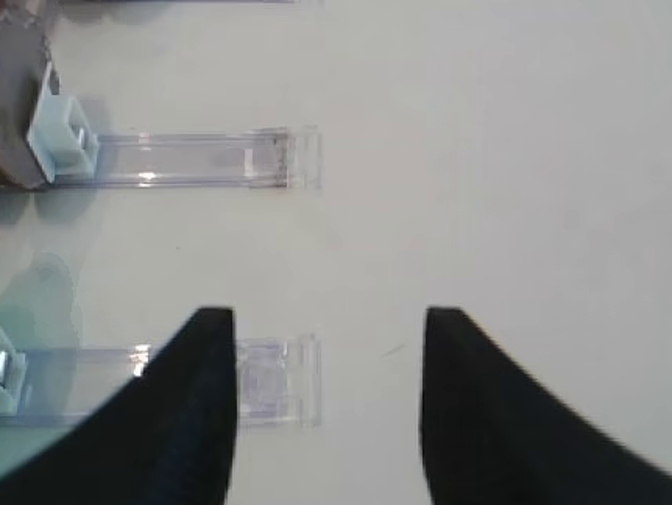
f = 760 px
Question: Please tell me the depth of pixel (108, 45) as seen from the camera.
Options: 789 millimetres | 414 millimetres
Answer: 414 millimetres

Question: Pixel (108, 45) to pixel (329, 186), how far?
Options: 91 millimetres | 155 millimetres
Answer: 155 millimetres

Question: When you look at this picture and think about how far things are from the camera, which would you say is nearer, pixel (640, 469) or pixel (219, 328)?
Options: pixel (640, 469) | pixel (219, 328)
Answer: pixel (640, 469)

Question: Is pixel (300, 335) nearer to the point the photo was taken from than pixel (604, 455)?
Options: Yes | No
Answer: No

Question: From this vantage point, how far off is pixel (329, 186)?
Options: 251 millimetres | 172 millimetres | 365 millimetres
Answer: 365 millimetres

